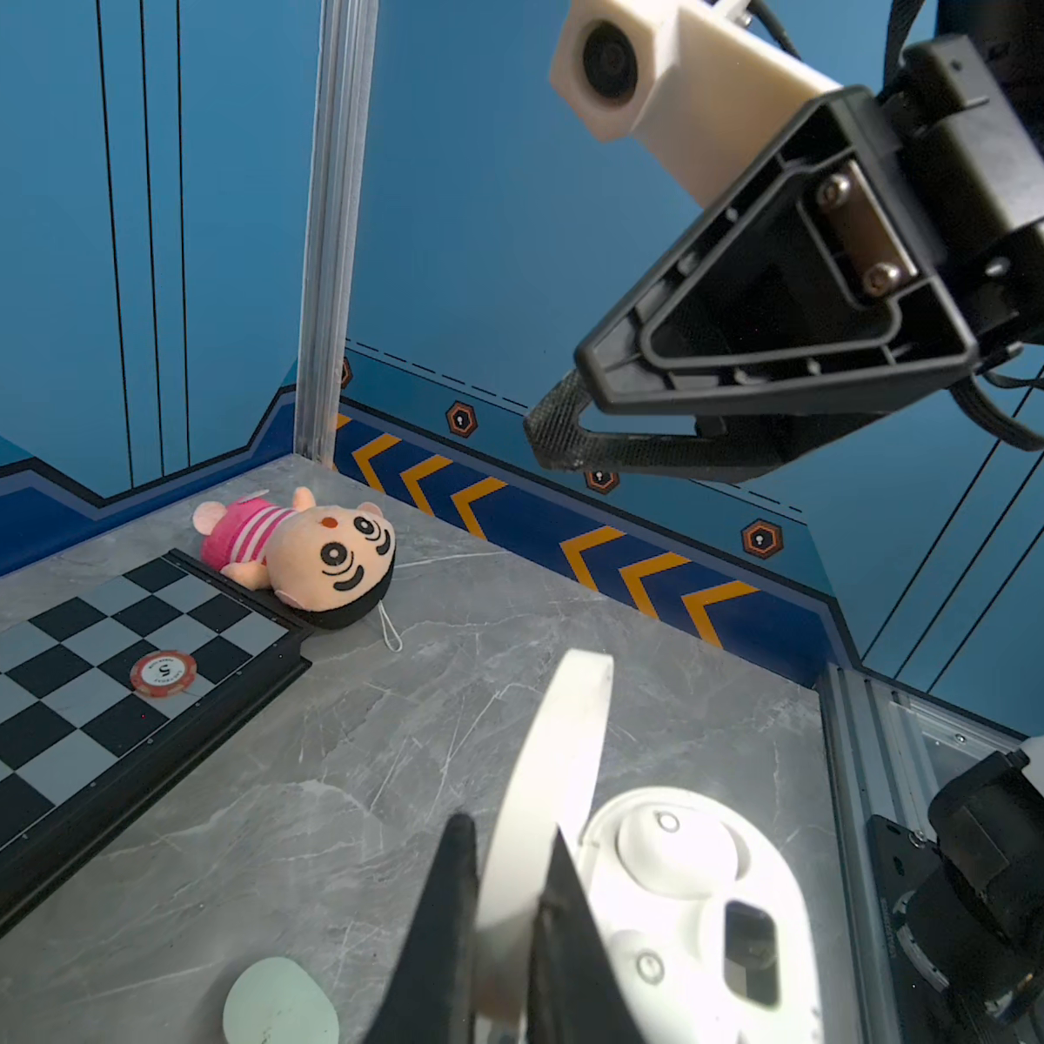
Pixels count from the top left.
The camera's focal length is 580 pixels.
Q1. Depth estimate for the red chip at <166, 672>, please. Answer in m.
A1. Somewhere near 0.408 m.

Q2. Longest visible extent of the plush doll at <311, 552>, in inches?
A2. Around 7.2 in long.

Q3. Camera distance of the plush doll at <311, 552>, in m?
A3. I'd say 0.497 m.

